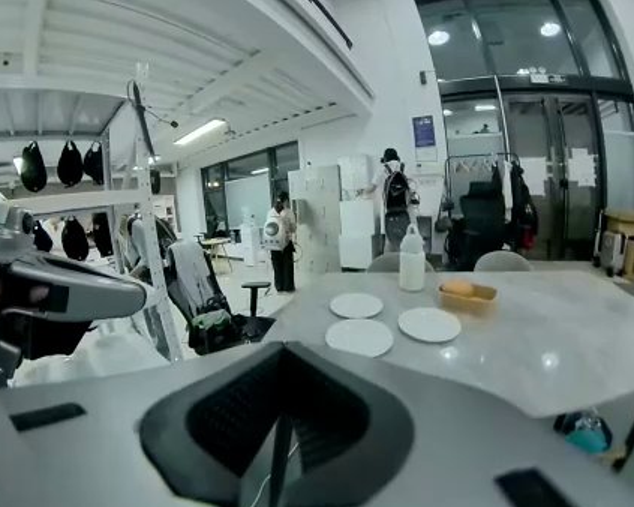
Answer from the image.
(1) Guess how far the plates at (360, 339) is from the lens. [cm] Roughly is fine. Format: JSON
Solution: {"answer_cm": 51}
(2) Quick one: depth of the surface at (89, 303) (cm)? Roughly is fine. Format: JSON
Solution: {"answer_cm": 10}
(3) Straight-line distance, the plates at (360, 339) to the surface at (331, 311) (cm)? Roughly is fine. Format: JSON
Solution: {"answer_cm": 17}
